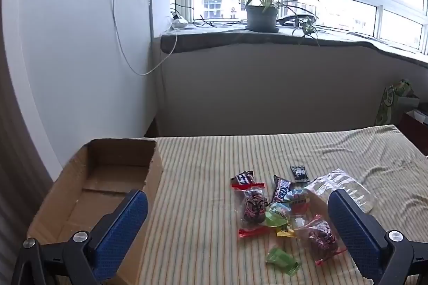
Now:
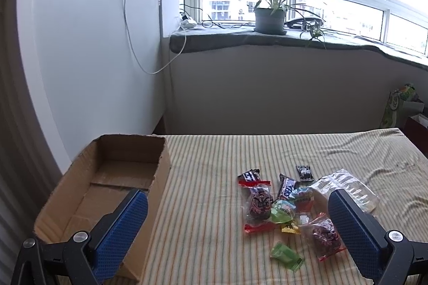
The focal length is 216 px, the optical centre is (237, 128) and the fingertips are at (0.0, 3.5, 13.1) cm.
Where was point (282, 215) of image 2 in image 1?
[277, 219]
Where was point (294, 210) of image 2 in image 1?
[289, 213]
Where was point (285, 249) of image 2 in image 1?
[281, 253]
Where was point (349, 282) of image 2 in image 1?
out of view
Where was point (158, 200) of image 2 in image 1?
[151, 205]
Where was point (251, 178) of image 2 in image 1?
[244, 180]
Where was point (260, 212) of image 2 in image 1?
[254, 216]
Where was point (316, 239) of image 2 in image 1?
[312, 242]
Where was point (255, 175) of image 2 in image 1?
[248, 177]
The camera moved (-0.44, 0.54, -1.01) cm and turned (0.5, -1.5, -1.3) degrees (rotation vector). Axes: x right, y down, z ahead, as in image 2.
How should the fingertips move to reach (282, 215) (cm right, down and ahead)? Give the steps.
In image 1: (277, 219)
Lens distortion: small
Corrected for the turn = (277, 219) rotated by (-0.5, 1.5, 1.3) degrees = (281, 223)
Parallax in y = 223 − 215 = 8 px, too small to triangulate
Depth ≈ 29.0 cm
Right of the camera ≈ 6.5 cm
Down from the camera ≈ 12.6 cm
From the fingertips = (right, down, depth) − fingertips = (6.5, 12.6, 29.0) − (0.0, 3.5, 13.1) = (6.5, 9.1, 15.9) cm
Would closing now pinch that exact spot? no
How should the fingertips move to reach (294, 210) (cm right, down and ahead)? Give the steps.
In image 1: (289, 213)
Lens distortion: small
Corrected for the turn = (289, 213) rotated by (-0.5, 1.5, 1.3) degrees = (293, 217)
Parallax in y = 217 − 210 = 7 px, too small to triangulate
Depth ≈ 30.5 cm
Right of the camera ≈ 8.6 cm
Down from the camera ≈ 12.5 cm
From the fingertips = (right, down, depth) − fingertips = (8.6, 12.5, 30.5) − (0.0, 3.5, 13.1) = (8.6, 9.0, 17.4) cm
Would closing now pinch that exact spot? no
